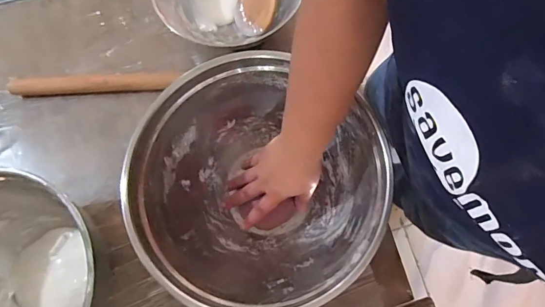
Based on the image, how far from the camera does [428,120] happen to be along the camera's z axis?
221mm

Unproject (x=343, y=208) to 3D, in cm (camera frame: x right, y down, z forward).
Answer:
(10.6, 8.0, 56.9)

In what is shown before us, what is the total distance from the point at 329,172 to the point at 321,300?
21.5 centimetres

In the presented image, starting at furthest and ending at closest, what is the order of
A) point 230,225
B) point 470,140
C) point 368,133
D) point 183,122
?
point 230,225 > point 183,122 > point 368,133 > point 470,140

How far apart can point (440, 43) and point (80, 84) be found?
62.4cm

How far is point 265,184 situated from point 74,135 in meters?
0.35

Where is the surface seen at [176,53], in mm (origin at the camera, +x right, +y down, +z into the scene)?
(-165, -177, 697)

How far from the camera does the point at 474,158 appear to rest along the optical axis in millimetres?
195

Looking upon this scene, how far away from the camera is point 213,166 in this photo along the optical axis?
62.0 centimetres

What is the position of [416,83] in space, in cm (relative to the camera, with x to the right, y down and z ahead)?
(8.4, -4.0, 21.8)

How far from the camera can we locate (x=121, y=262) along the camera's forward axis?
616mm

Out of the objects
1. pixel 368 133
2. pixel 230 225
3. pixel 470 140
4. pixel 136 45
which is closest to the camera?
pixel 470 140

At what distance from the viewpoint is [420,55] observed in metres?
0.20

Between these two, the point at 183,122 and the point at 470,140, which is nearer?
the point at 470,140

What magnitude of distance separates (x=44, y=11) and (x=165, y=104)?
38.6 centimetres

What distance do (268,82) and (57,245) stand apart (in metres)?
0.40

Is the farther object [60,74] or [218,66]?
[60,74]

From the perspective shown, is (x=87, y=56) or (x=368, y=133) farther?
(x=87, y=56)

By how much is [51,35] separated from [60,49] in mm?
36

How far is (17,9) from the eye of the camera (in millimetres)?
718

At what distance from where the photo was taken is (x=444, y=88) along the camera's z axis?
0.20 metres

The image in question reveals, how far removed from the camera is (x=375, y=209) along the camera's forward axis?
479mm

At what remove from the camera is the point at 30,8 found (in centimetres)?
71.4
